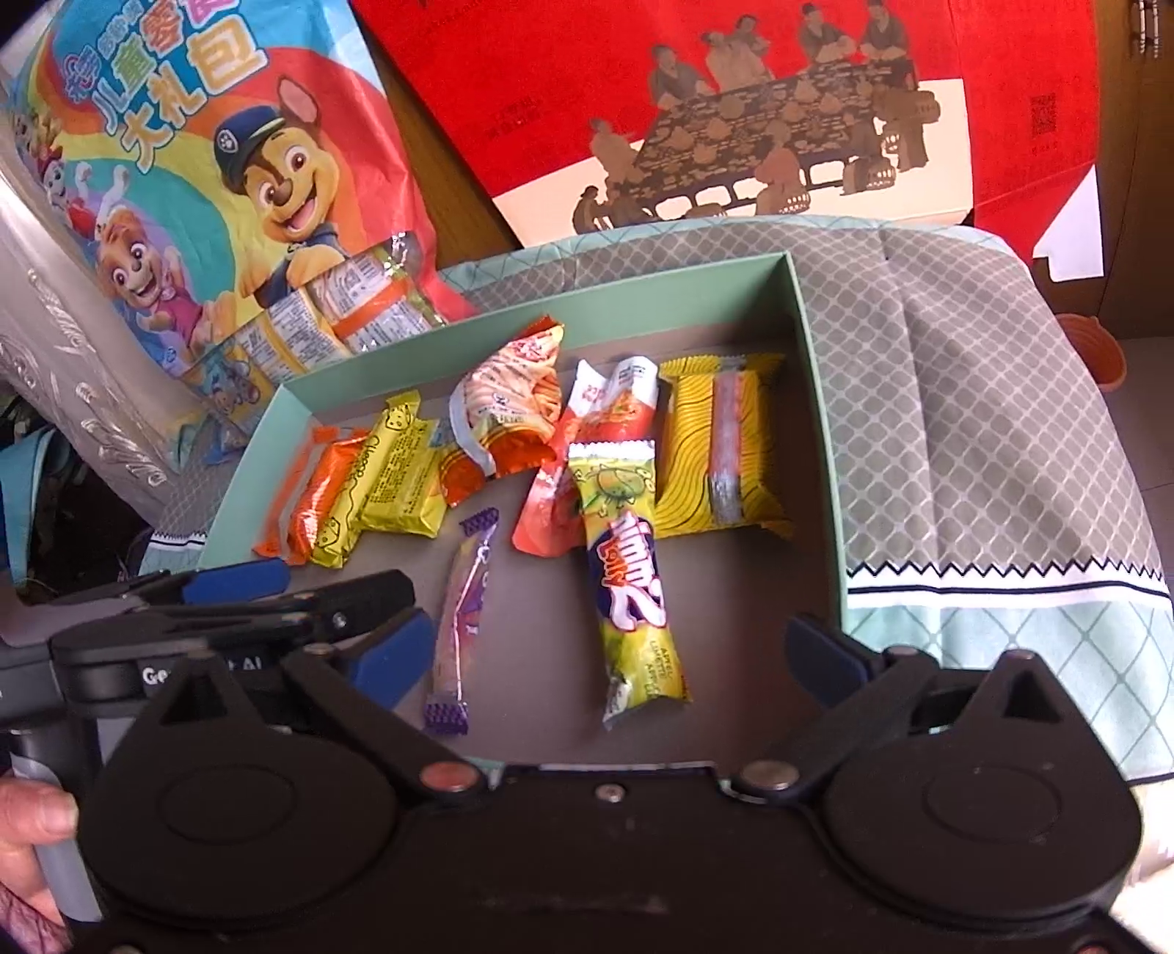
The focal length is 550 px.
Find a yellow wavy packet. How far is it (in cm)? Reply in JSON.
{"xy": [715, 442], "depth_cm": 24.2}
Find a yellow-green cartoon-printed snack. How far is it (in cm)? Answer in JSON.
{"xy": [613, 475], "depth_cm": 23.9}
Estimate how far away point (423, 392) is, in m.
0.366
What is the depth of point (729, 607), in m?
0.221
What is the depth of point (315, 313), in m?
0.351
